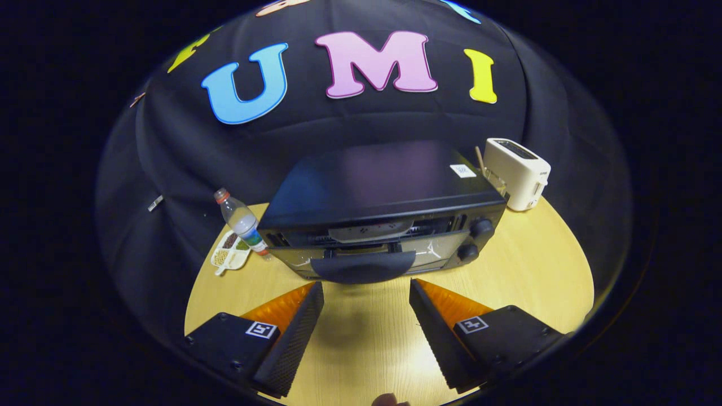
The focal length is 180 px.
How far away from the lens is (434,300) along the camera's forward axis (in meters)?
0.103

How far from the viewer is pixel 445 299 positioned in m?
0.101

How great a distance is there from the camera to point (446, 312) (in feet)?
0.279

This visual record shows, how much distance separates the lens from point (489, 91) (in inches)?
17.39

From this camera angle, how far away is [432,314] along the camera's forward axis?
0.286ft

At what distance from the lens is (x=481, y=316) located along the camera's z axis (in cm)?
6.4

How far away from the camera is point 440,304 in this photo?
96 millimetres

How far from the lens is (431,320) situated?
86 millimetres

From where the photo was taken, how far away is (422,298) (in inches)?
4.29
